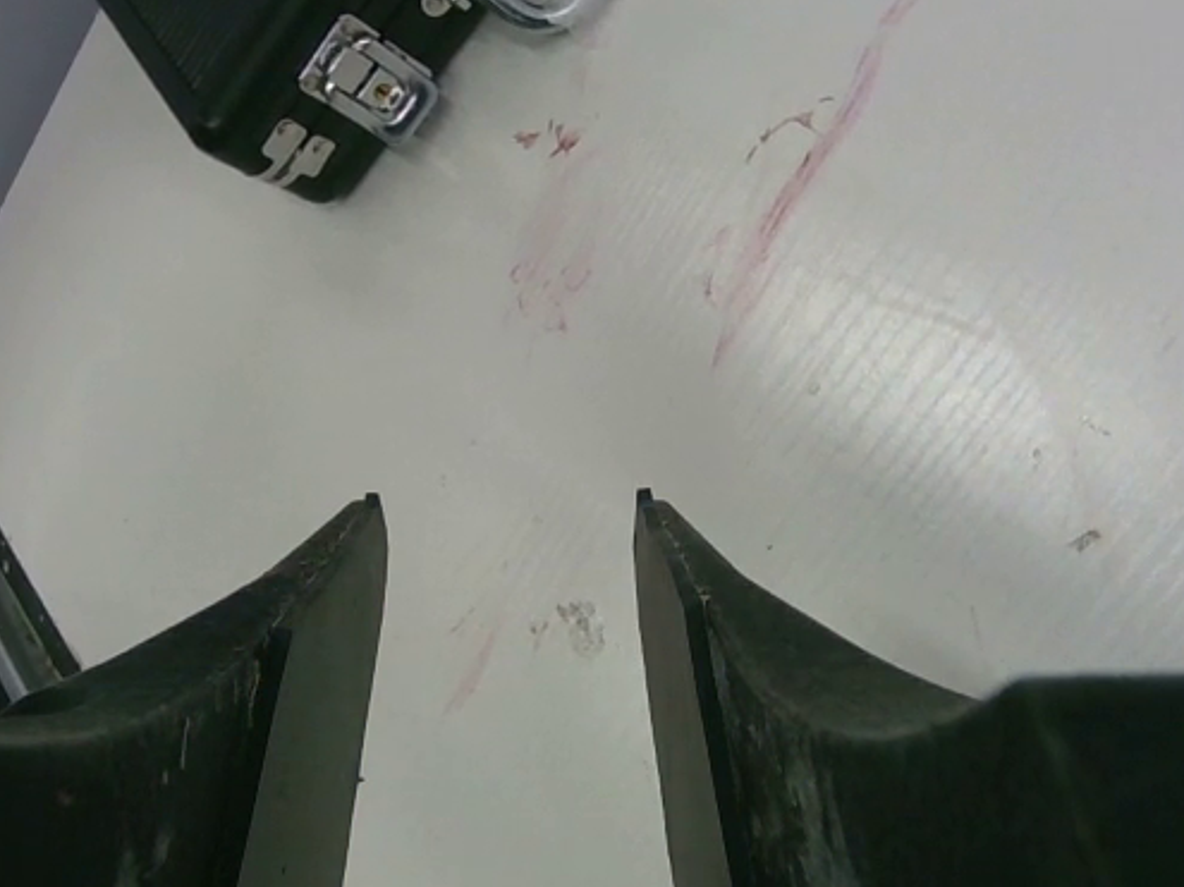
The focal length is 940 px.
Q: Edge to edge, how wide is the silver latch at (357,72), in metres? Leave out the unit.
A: 0.028
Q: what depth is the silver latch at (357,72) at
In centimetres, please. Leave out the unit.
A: 29.8
